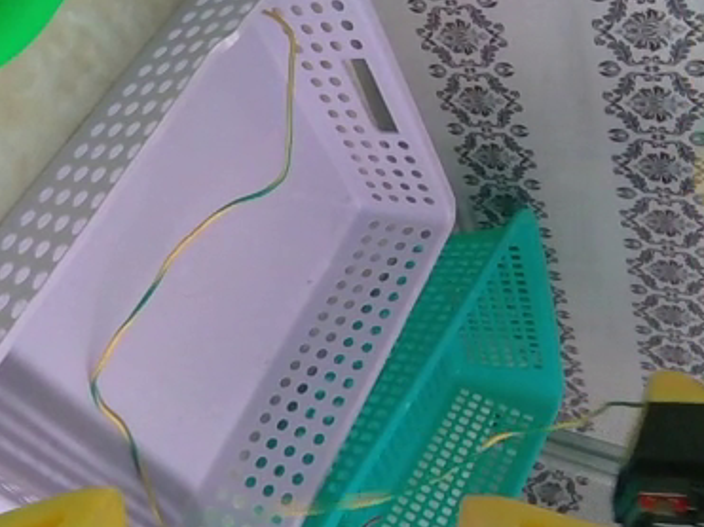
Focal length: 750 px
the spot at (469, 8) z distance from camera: 54.5 cm
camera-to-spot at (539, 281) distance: 68.8 cm
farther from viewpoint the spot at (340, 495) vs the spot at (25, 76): the spot at (340, 495)
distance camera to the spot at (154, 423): 46.2 cm
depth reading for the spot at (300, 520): 47.0 cm
